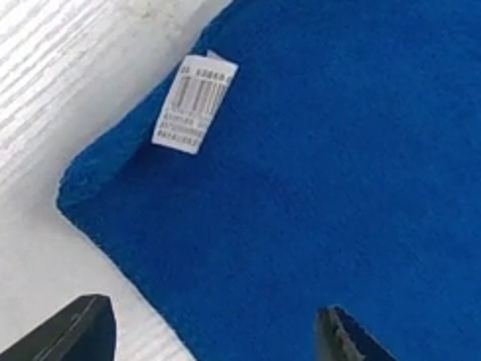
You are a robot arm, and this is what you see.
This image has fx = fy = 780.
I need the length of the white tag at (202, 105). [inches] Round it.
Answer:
It's 1 inch long.
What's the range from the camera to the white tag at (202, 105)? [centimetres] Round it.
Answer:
Roughly 20 centimetres.
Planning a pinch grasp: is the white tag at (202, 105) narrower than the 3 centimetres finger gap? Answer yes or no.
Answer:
yes
